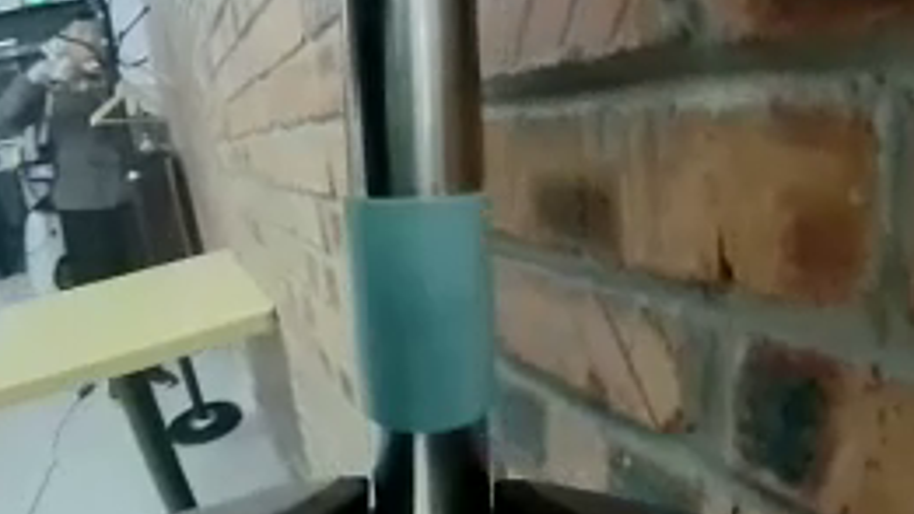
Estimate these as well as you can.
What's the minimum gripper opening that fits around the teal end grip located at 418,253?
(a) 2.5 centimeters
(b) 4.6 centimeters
a
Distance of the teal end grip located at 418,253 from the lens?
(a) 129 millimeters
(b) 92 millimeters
b
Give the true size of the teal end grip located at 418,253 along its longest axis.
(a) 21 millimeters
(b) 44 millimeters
b
